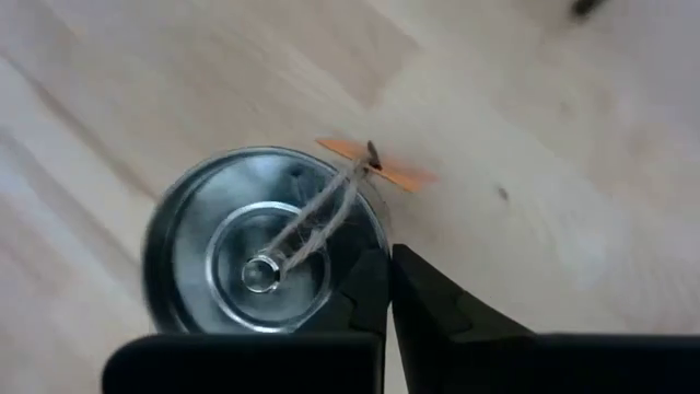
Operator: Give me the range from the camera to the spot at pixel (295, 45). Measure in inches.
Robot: Approximately 8.7in.
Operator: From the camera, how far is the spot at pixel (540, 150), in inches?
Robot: The camera is 7.7in from the spot at pixel (540, 150).
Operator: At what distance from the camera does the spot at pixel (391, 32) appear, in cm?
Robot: Somewhere near 20.9cm.
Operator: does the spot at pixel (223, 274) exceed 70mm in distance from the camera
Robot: Yes.
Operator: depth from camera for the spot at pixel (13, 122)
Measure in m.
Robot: I'd say 0.270m.
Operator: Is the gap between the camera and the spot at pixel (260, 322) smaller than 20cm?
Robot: Yes.
